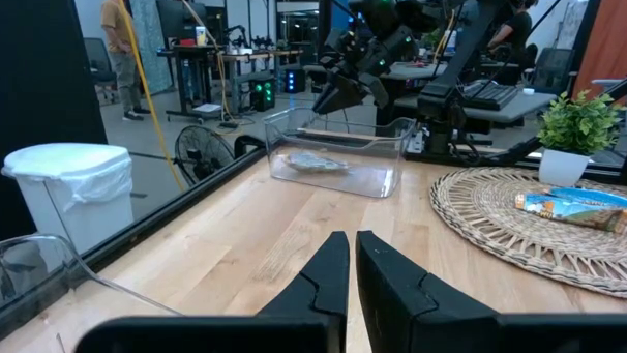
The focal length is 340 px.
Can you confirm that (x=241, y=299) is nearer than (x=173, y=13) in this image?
Yes

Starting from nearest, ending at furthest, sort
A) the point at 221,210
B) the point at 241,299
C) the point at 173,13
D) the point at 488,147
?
the point at 241,299 → the point at 221,210 → the point at 488,147 → the point at 173,13

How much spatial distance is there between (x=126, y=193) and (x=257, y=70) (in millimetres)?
3566

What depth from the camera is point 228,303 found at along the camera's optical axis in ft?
1.08

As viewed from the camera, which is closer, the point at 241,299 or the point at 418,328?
the point at 418,328

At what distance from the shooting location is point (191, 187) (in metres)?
0.56

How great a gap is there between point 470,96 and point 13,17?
6.728 feet

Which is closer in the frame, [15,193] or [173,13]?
[15,193]

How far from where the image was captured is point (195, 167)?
2097 millimetres

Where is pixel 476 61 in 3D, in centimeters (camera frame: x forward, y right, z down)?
(68.7, 33.6, -23.7)

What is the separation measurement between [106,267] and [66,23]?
6.795 ft

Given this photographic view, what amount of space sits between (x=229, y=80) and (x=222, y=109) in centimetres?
46.2

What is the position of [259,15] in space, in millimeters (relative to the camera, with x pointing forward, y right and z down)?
(4663, -748, -2231)

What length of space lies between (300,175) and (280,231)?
0.18 meters

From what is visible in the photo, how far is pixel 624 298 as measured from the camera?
0.34 m

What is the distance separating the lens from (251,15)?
4.63m

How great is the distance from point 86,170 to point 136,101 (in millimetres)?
3300

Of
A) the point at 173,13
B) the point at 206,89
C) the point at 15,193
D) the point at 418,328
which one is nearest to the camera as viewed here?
the point at 418,328

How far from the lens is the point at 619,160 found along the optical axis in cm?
65.1

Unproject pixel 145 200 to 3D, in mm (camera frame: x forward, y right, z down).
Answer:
(2470, -1237, 176)

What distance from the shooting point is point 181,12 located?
154.09 inches

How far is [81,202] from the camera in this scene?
136.6 cm

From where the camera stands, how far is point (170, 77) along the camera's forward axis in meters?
4.73
